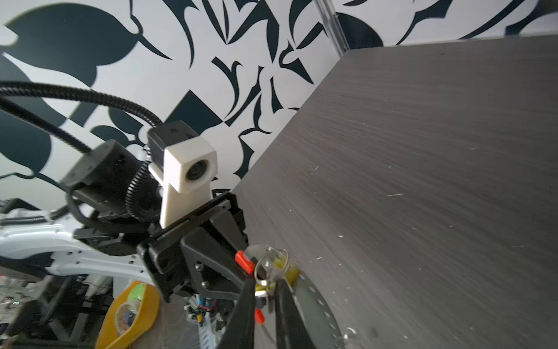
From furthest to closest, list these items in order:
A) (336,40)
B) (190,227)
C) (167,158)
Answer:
(336,40)
(190,227)
(167,158)

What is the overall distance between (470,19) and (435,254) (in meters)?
0.460

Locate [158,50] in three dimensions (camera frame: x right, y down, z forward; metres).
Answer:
(-0.286, -0.317, 0.523)

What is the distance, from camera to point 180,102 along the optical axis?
0.596 meters

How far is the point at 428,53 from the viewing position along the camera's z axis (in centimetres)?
44.8

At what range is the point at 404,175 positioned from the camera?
0.346 m

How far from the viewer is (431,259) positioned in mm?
270

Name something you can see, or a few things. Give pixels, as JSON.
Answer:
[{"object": "grey perforated strip", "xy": [317, 302]}]

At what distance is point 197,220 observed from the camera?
17.9 centimetres

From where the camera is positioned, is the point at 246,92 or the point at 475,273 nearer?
the point at 475,273

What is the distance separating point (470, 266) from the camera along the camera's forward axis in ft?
0.798

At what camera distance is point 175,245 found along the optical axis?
0.531 feet

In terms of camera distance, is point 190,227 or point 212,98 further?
point 212,98

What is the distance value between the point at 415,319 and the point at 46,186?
2.868ft

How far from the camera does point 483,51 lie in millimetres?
368

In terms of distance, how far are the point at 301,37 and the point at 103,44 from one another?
56.1 cm

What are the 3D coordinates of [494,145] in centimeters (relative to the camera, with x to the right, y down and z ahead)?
(33.6, -4.3, 28.7)

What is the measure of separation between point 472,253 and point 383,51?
526mm
